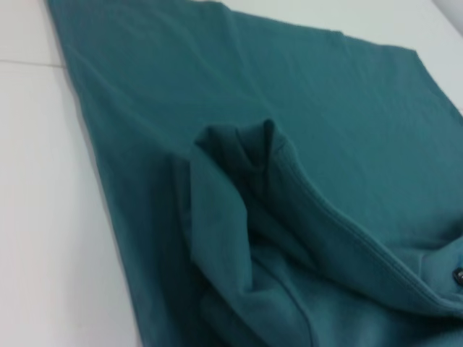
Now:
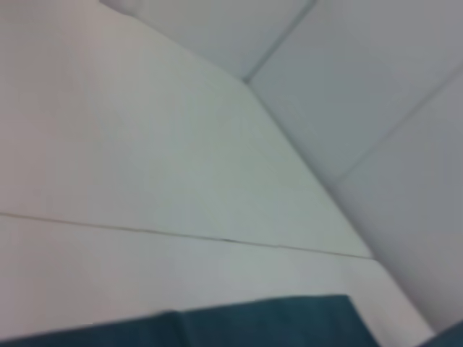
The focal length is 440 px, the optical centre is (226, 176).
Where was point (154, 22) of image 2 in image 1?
out of view
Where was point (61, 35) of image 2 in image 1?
out of view
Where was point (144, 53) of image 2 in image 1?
out of view
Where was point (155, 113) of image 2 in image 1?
out of view
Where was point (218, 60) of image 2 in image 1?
out of view
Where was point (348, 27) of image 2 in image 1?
out of view
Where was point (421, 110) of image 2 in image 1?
out of view
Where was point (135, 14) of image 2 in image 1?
out of view
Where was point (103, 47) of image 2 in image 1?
out of view
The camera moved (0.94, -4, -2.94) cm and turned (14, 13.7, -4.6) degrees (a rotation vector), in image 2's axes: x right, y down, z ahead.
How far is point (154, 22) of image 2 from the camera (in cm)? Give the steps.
Match in image 1: out of view, so can't triangulate
Estimated depth ≈ 96.8 cm
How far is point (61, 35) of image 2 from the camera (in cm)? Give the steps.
Match in image 1: out of view, so can't triangulate
Estimated depth ≈ 63.9 cm
